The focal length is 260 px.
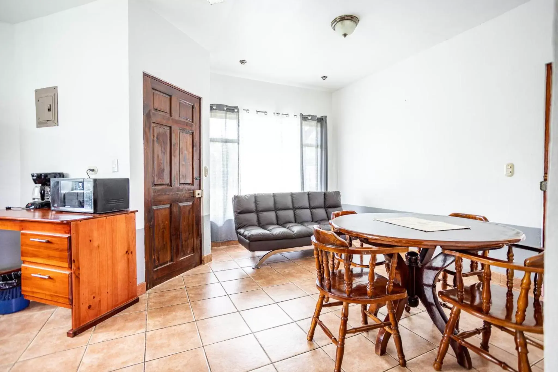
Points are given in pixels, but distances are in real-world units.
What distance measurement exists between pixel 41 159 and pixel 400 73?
454 centimetres

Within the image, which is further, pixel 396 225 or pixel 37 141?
pixel 37 141

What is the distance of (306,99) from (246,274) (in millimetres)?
3397

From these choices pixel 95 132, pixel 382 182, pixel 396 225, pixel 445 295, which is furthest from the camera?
pixel 382 182

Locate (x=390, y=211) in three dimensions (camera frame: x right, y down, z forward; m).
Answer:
(1.67, 0.38, 3.92)

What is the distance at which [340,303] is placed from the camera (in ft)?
5.42

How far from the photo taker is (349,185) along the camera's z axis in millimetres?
4820

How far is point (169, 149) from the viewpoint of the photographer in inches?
114

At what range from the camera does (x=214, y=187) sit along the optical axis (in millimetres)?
4117

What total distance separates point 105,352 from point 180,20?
306 cm

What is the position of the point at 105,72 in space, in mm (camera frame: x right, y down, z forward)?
(-1608, -1050, 2406)

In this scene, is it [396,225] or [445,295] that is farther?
[396,225]

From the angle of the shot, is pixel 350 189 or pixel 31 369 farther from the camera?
pixel 350 189

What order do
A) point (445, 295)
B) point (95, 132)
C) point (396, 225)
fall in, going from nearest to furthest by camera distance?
point (445, 295)
point (396, 225)
point (95, 132)

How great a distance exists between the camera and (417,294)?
1.76 m

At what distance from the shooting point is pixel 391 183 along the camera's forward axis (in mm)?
3957

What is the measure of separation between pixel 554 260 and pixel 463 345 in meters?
1.07

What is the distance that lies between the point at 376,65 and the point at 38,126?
14.2 ft

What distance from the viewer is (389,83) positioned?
13.0 ft

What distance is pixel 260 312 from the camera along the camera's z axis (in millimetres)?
2166

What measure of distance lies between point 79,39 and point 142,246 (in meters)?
2.07

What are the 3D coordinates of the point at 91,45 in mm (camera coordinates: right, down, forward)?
(-1765, -1325, 2449)

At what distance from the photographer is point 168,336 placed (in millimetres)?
1834
